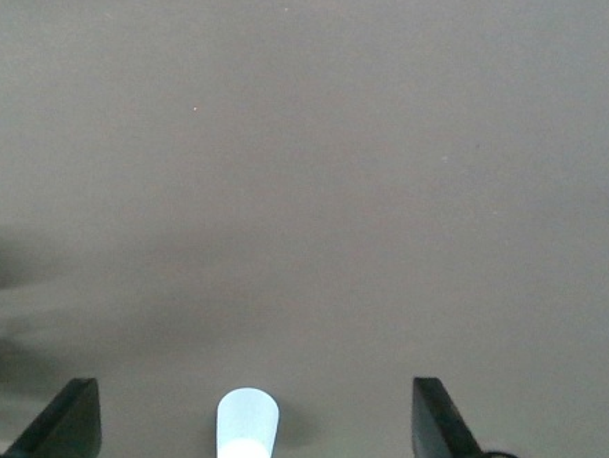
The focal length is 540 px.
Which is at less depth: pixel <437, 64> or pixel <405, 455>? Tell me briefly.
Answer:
pixel <437, 64>
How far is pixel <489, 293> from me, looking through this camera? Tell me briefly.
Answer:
62.6 cm, roughly.
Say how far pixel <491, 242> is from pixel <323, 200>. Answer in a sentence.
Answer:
My estimate is 19.5 cm.
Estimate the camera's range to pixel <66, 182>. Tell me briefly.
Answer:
Estimated at 56.0 cm.
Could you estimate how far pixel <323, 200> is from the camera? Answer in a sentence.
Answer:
The camera is 58.0 cm from pixel <323, 200>.
